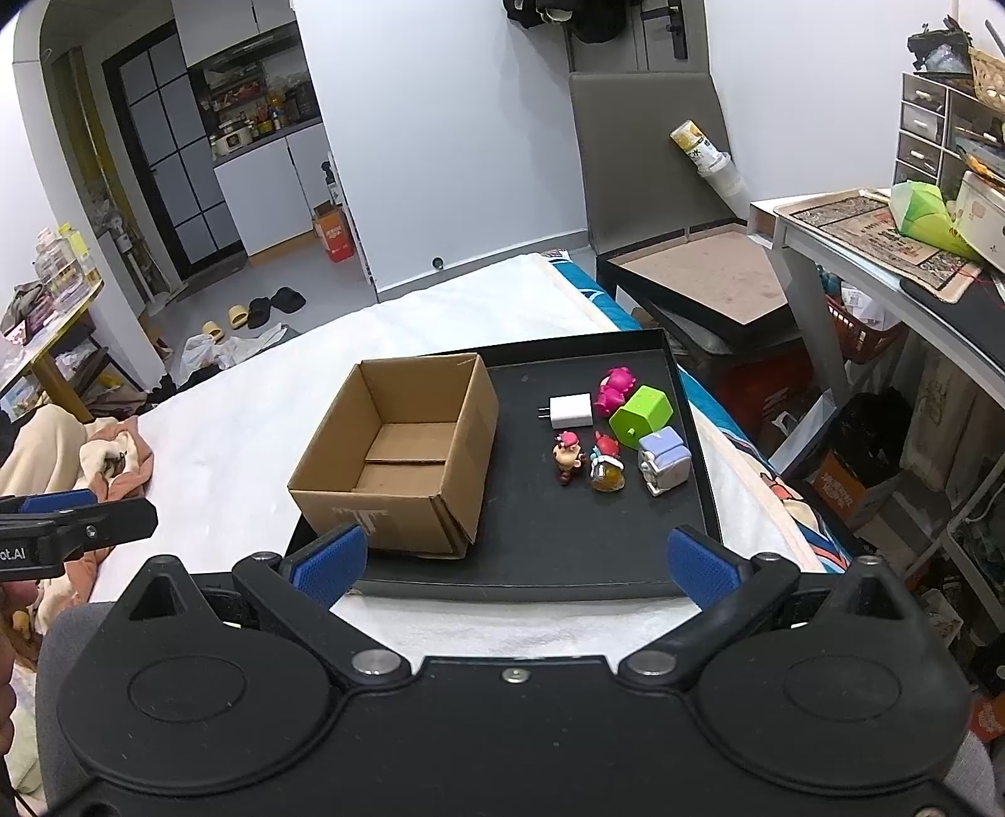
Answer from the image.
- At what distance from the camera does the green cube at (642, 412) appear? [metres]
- 0.475 m
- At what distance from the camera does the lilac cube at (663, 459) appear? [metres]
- 0.435 m
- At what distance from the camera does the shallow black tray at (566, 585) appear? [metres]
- 0.368 m
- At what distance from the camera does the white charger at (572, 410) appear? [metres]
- 0.536 m
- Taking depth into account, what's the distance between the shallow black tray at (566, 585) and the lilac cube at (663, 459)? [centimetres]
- 15.6 cm
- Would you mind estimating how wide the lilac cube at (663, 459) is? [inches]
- 2.1 in
